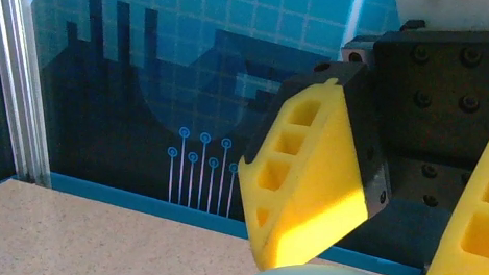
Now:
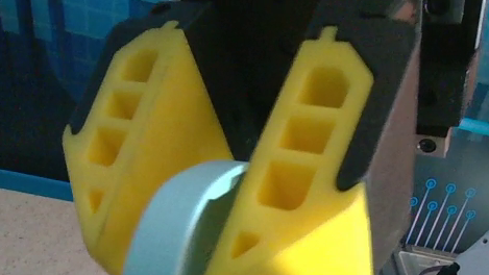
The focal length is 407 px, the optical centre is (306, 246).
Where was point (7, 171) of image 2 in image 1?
[92, 183]
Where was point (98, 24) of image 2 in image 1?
[185, 52]
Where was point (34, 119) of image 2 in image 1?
[120, 136]
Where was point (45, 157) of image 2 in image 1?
[126, 172]
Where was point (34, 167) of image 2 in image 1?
[116, 180]
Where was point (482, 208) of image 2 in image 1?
out of view
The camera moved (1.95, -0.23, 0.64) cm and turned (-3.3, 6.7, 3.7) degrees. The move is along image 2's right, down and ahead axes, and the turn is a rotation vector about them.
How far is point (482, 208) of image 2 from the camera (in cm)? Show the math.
In image 1: out of view, so can't triangulate
Depth by eye ≈ 70.5 cm
